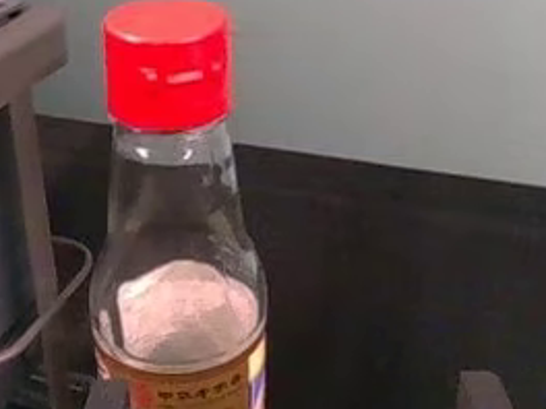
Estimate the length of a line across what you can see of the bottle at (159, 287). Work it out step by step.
True size: about 4.5 cm
Opposite edges: (92, 287), (265, 287)
Size in the image = 265 - 92 = 173 px
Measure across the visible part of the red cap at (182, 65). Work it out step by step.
True size: about 2.7 cm
Opposite edges: (106, 65), (228, 65)
Size in the image = 228 - 106 = 122 px
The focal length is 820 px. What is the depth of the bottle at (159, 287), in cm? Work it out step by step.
Distance from the camera = focal length * true size / size in the image = 820 * 4.5 / 173 = 21.3 cm
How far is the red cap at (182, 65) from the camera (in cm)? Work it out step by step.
Distance from the camera = focal length * true size / size in the image = 820 * 2.7 / 122 = 18.1 cm
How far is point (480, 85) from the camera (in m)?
0.747
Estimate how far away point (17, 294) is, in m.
0.232
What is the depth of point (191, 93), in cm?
17.8
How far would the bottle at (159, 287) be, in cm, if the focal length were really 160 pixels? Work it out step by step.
Distance from the camera = focal length * true size / size in the image = 160 * 4.5 / 173 = 4.2 cm
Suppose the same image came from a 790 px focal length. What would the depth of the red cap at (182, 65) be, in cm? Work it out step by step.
Distance from the camera = focal length * true size / size in the image = 790 * 2.7 / 122 = 17.5 cm
